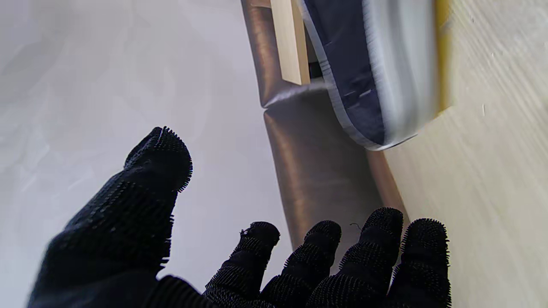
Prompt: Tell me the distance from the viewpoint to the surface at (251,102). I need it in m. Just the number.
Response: 0.516

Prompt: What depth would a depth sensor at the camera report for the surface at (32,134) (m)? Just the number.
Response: 0.479

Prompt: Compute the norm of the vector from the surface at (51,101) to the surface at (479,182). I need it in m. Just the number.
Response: 0.768

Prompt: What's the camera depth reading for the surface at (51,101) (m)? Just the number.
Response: 0.511

